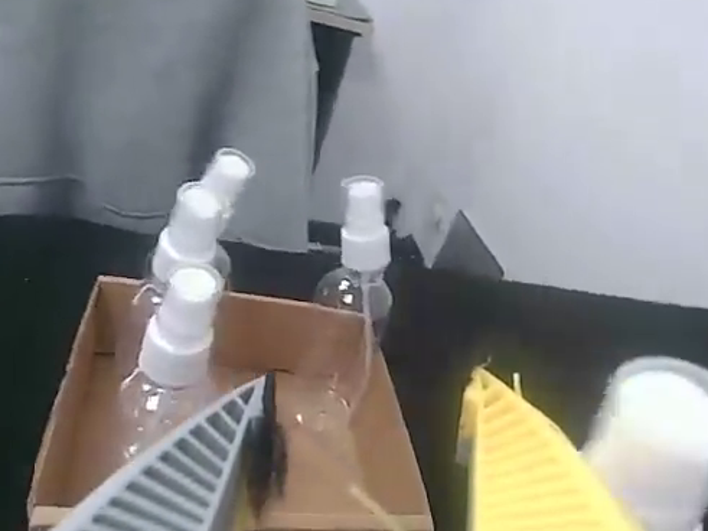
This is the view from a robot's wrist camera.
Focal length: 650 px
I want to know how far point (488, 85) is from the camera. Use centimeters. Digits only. 118.9
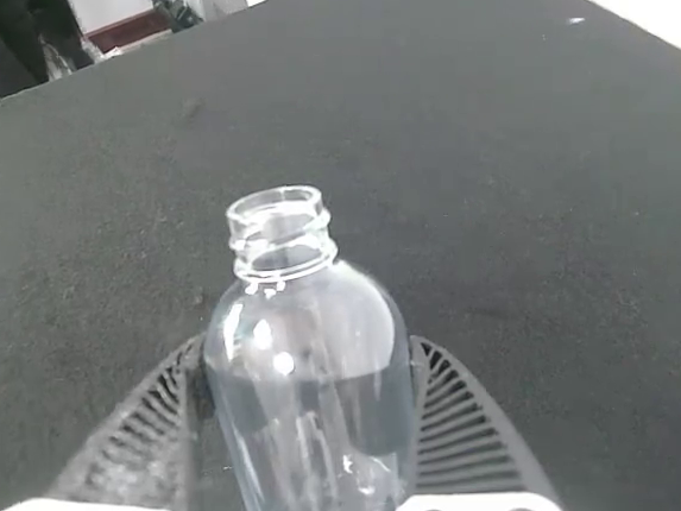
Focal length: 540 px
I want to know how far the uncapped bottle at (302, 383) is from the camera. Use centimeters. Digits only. 10.9
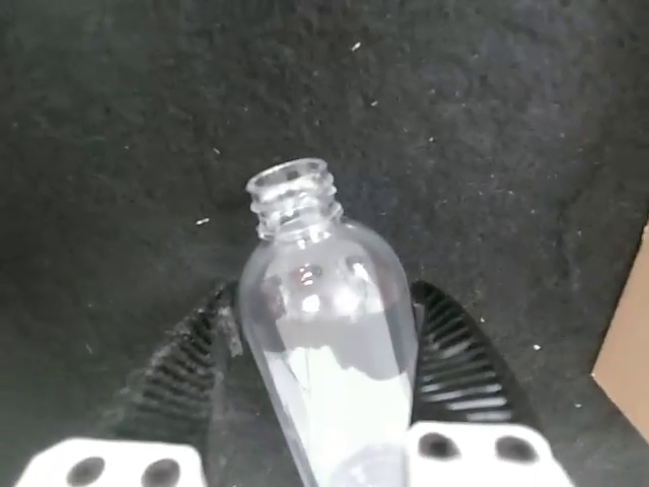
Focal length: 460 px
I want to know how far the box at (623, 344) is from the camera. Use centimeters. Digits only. 14.4
